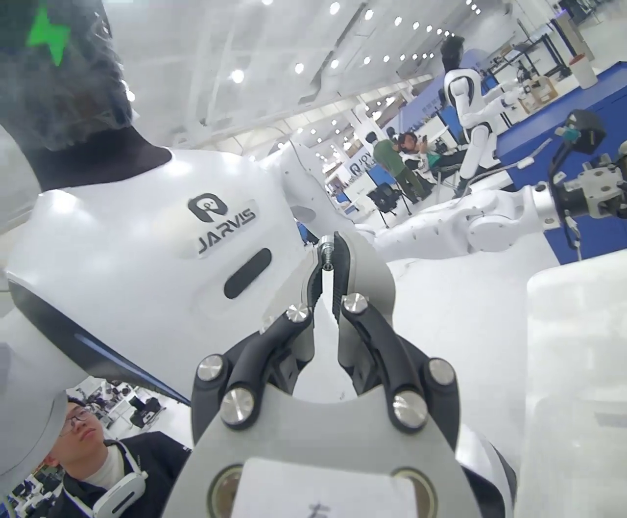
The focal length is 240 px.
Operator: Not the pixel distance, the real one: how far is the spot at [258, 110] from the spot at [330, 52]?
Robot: about 2.002 m
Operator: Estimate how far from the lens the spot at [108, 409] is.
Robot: about 4.275 m
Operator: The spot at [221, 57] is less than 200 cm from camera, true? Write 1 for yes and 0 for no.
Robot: 0
